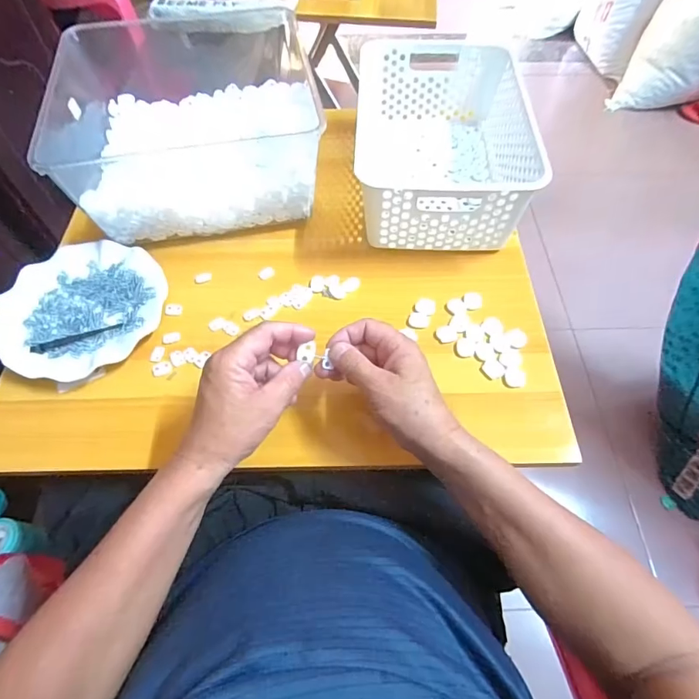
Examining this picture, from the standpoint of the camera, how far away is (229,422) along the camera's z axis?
32.8 cm

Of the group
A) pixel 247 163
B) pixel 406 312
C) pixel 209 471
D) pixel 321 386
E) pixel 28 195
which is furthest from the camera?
pixel 28 195

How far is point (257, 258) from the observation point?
0.56 metres

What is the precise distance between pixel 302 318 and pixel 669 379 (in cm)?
73.7

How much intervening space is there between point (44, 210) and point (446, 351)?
0.81 m

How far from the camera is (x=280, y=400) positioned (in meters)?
0.35

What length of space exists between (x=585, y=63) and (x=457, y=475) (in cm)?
200.9

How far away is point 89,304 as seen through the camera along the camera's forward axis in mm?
512

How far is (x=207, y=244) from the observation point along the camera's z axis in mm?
563

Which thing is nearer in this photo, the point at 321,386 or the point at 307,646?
the point at 307,646

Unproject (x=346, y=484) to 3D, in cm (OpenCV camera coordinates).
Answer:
(-0.3, 13.5, 43.6)

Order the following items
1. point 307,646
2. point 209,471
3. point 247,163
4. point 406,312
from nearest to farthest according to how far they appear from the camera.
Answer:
1. point 307,646
2. point 209,471
3. point 406,312
4. point 247,163

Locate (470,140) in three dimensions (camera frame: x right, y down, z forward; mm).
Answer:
(182, -315, 661)

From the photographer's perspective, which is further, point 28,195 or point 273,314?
point 28,195

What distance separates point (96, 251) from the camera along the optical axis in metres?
0.54

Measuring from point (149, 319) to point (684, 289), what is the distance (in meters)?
0.84

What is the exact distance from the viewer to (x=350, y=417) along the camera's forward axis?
45.0 centimetres

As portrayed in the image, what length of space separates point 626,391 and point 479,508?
0.75 m

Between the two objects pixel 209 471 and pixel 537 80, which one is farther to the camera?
pixel 537 80

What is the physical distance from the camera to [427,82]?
0.65 meters

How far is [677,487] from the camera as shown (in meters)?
0.86

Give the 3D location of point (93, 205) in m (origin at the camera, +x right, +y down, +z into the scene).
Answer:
(-0.289, -0.162, 0.496)

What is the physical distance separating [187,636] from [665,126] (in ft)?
6.65
